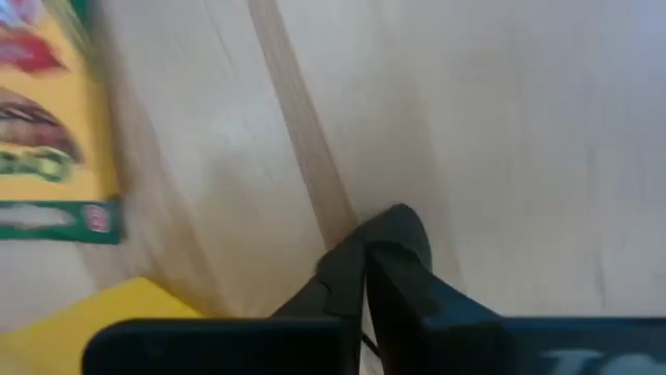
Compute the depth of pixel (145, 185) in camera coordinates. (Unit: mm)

approx. 117 mm

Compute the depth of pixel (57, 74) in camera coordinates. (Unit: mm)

approx. 99 mm

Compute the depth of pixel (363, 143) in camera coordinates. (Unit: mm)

approx. 110 mm

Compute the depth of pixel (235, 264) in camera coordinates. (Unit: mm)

approx. 122 mm

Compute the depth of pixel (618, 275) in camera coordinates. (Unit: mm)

approx. 117 mm

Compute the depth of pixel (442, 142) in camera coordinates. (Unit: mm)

approx. 109 mm

